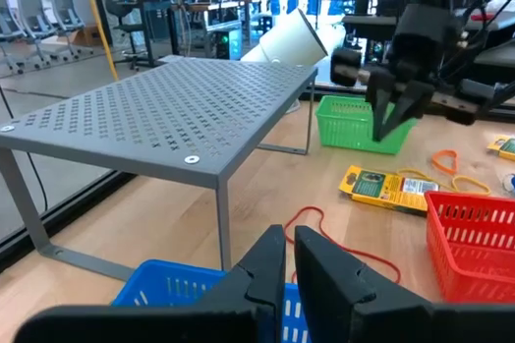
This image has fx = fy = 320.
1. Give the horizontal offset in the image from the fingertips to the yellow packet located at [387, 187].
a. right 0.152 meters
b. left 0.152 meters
a
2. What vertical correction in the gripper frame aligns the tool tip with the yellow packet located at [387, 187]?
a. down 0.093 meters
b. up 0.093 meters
a
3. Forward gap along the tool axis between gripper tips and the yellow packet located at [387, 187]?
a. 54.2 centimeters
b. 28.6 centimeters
b
